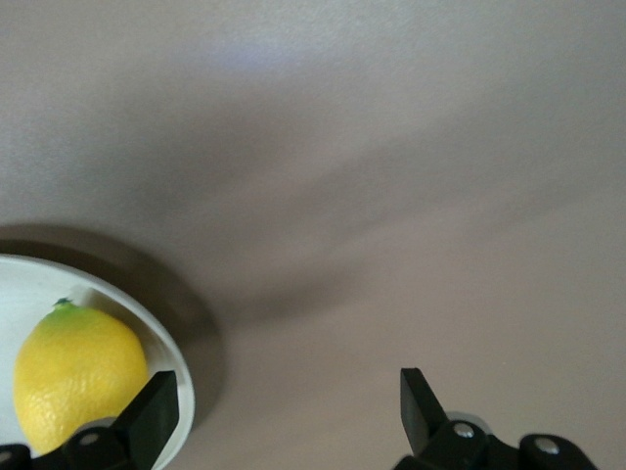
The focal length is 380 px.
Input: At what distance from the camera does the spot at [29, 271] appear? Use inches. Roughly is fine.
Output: 8
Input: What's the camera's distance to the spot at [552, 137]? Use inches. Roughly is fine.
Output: 9
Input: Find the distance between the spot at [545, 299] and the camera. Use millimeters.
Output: 272
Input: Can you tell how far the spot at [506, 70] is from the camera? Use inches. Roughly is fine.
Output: 8
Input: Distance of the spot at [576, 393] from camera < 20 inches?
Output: yes
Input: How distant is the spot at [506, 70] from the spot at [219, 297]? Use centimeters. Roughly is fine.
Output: 21
